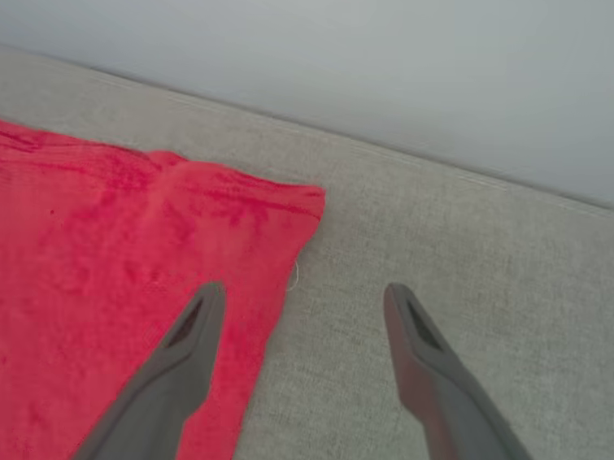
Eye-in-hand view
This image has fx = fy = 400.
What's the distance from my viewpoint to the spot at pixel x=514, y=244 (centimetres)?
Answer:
22.1 cm
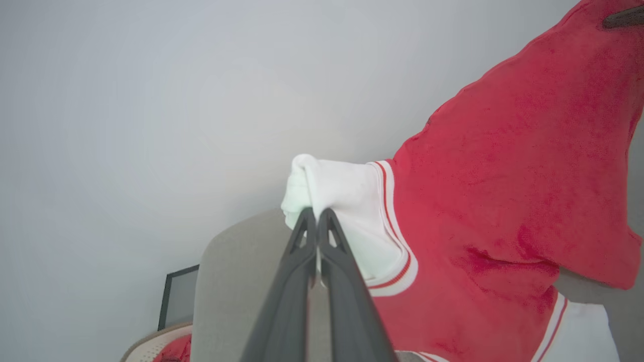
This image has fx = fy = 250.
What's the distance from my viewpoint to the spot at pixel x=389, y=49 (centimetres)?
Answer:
44.9 cm
